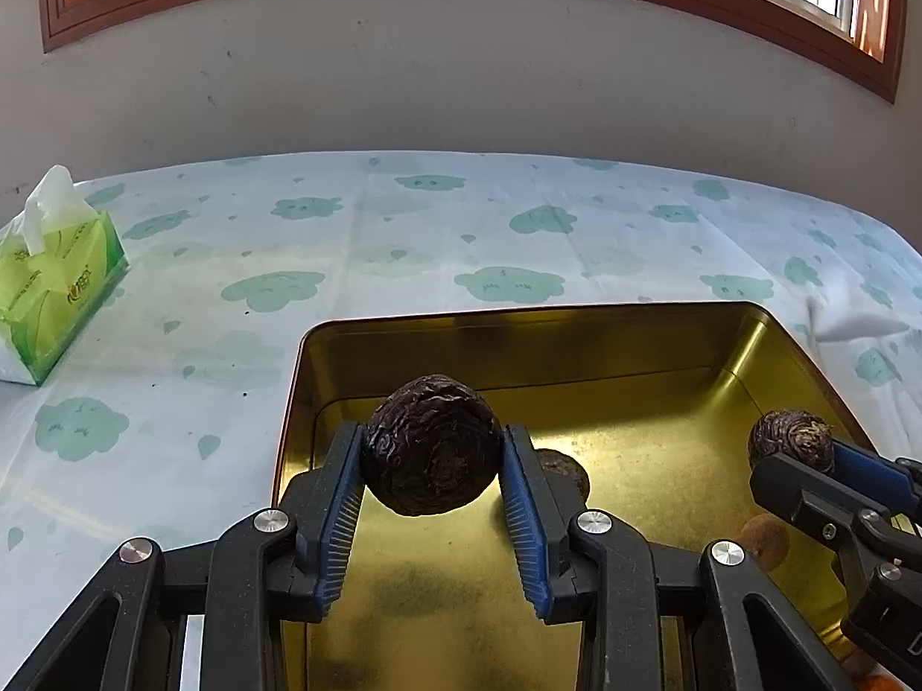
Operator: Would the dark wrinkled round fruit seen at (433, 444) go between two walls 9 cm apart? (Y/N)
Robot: Y
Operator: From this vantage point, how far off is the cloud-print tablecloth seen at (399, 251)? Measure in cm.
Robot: 33.2
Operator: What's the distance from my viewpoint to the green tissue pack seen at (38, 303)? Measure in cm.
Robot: 20.5
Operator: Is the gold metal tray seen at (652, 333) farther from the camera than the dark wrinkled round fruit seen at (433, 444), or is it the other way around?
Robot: gold metal tray
